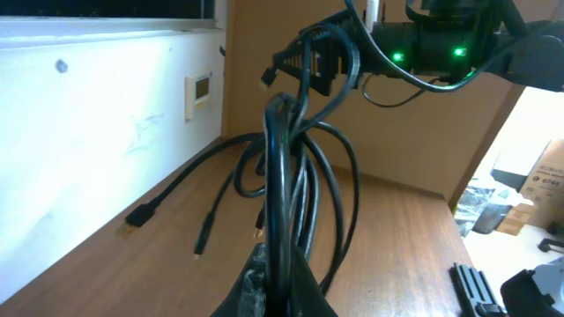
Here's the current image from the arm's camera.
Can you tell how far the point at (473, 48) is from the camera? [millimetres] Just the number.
289
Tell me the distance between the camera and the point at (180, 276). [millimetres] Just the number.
522
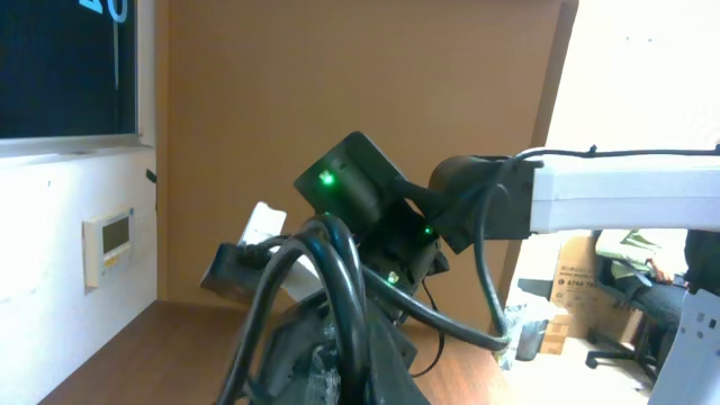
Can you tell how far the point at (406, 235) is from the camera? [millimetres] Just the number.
289
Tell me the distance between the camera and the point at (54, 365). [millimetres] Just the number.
580
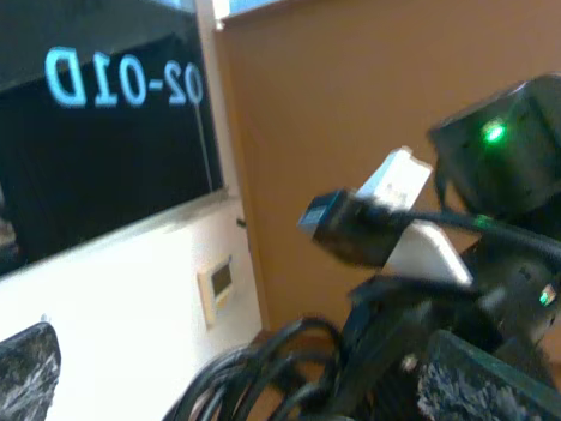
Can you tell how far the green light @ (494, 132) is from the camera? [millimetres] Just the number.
213
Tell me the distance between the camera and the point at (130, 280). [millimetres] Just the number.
631
